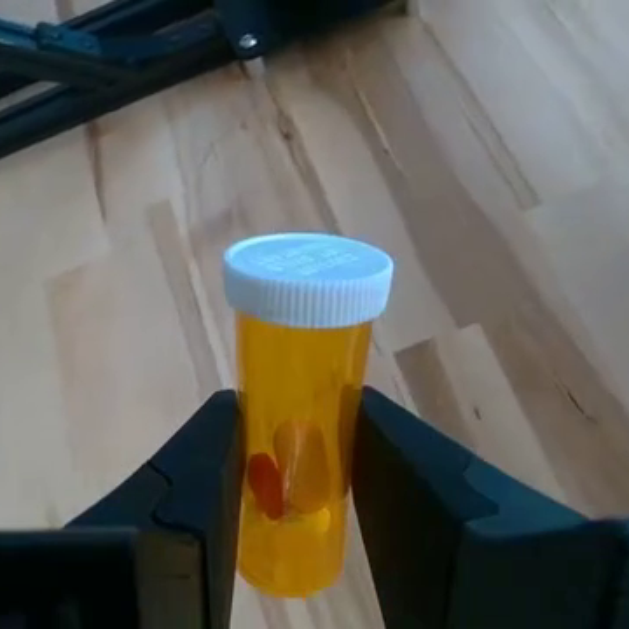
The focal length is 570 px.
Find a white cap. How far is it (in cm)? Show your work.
Pixel: (306, 282)
Edges: (224, 280), (392, 280)
Span in the image = 392 - 224 = 168 px
Actual span ≈ 2.6 cm
Distance = focal length × actual span / span in the image = 570 × 2.6 / 168 = 8.8 cm
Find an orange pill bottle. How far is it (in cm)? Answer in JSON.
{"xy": [301, 420], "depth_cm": 9.0}
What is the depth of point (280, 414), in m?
0.09
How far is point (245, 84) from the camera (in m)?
0.36
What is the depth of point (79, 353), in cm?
32.4
